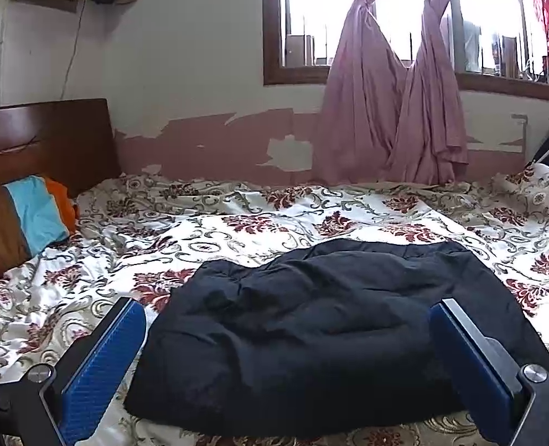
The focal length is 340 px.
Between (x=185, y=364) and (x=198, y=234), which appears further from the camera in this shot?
(x=198, y=234)

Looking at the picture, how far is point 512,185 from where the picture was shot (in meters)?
1.112

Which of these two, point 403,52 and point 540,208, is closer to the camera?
point 540,208

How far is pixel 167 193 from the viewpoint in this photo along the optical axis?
1.359 metres

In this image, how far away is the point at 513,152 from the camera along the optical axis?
1.250 metres

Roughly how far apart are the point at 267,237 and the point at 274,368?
525 millimetres

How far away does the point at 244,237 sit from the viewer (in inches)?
33.03

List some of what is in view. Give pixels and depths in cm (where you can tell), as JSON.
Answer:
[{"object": "bed", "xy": [403, 217]}, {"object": "dark garment", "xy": [325, 328], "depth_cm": 37.4}, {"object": "striped pillow", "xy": [16, 220], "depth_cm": 86.4}]

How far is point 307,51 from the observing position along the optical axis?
1374mm

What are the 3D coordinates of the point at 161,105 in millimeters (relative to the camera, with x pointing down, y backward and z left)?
(-573, -1554, 564)

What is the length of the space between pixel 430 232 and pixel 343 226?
31.3cm

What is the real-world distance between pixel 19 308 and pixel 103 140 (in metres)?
1.130

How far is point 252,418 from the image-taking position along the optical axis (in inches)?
12.51

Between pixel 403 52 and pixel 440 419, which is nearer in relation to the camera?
pixel 440 419

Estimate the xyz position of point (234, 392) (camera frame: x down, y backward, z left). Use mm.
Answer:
(183, -334, 44)

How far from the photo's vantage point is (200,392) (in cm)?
34.0

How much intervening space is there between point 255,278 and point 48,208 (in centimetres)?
93.4

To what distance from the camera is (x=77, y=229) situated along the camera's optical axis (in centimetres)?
110.4
